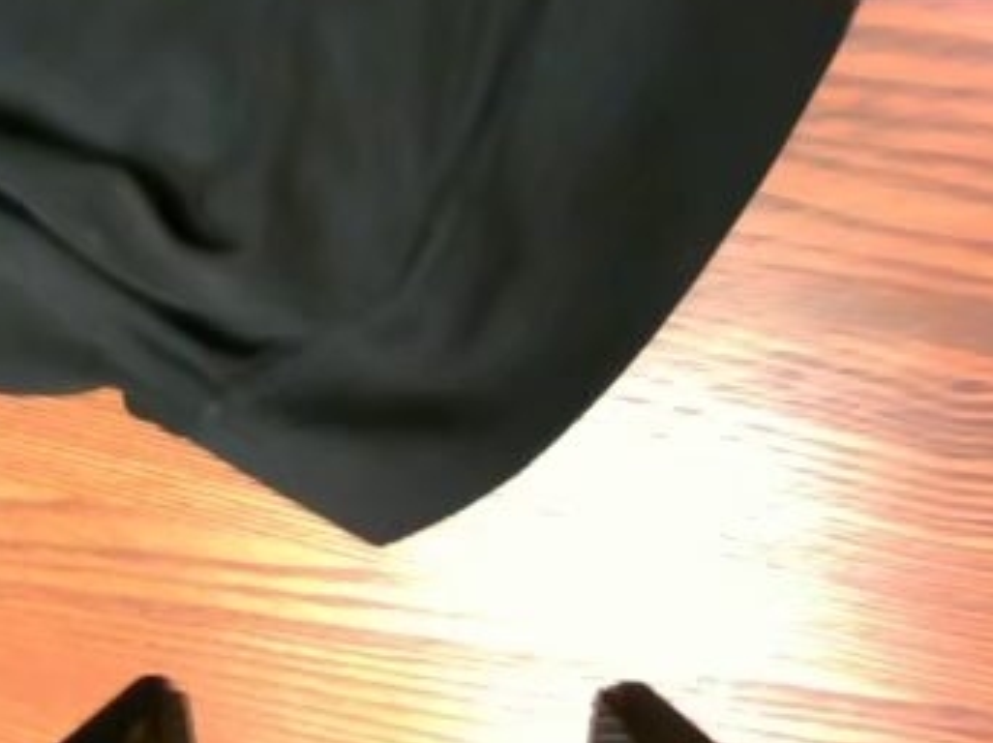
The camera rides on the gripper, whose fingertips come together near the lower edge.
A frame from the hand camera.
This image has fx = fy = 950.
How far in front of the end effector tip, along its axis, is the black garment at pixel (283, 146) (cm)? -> 15.0 cm
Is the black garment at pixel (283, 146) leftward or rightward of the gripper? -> left
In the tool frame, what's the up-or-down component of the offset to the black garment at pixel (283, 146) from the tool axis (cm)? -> up by 3.1 cm
